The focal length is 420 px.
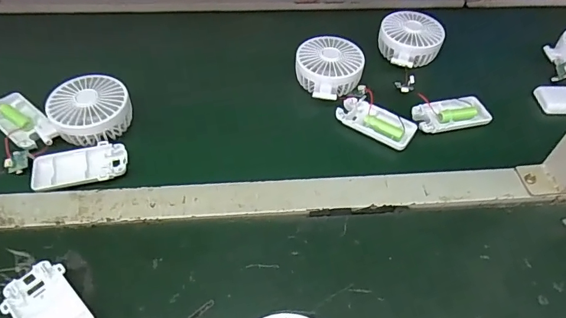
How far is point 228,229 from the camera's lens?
0.422 meters

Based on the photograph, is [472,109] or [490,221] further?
[472,109]

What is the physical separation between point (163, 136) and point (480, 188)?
381 millimetres

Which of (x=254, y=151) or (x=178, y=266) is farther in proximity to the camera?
(x=254, y=151)

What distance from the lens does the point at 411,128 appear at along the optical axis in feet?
1.669

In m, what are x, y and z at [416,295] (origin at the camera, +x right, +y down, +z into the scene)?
(0.122, 0.125, 0.389)

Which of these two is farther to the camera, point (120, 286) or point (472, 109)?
point (472, 109)

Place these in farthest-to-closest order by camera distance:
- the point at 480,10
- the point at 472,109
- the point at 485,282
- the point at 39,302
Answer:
the point at 480,10
the point at 472,109
the point at 485,282
the point at 39,302

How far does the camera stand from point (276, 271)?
0.399 meters

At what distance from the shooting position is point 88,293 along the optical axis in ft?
1.234

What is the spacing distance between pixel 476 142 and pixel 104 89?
1.467 ft

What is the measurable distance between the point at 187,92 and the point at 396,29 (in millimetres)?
301

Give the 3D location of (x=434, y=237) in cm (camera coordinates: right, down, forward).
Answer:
(15.3, 8.0, 42.8)

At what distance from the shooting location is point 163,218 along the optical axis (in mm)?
424

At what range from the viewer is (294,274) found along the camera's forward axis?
0.398 m

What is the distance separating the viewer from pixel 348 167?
545 mm

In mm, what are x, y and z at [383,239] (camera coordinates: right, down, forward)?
(101, 80, 425)

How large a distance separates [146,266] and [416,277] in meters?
0.253

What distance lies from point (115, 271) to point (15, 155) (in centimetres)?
18.9

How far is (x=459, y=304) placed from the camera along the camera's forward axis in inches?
15.09

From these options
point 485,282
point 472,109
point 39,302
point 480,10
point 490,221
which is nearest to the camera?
point 39,302

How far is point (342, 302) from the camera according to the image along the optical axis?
0.383m

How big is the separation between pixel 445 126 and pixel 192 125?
320 mm
